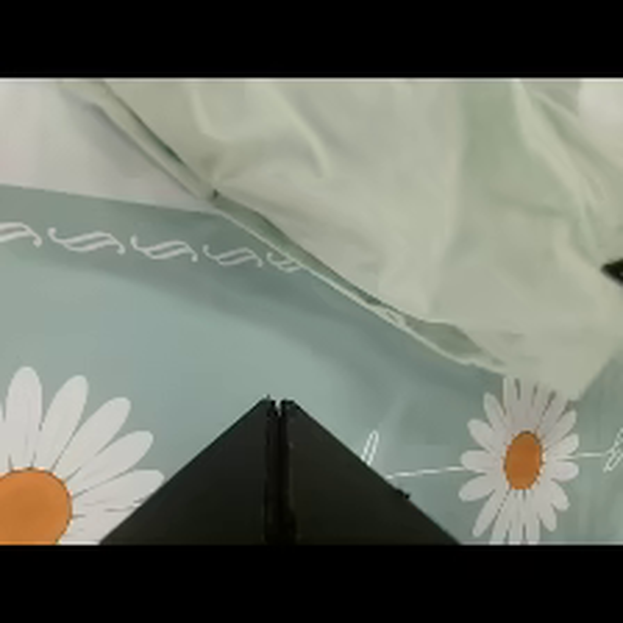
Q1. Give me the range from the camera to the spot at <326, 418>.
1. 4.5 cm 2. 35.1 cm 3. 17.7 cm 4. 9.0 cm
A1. 2. 35.1 cm

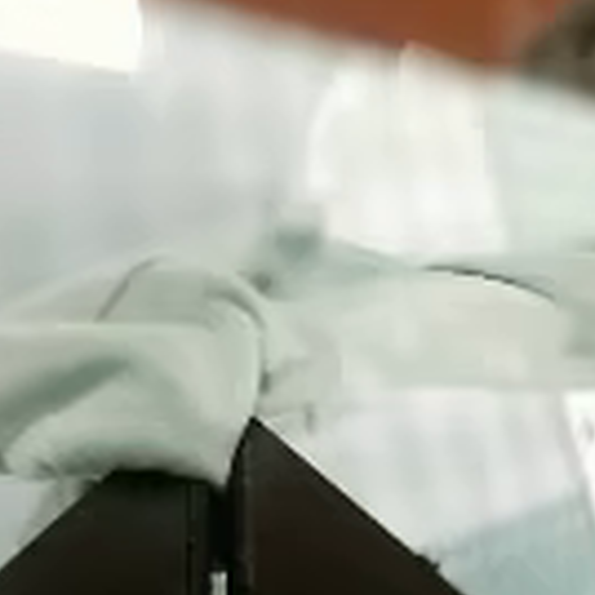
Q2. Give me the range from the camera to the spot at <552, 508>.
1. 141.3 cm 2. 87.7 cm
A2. 2. 87.7 cm

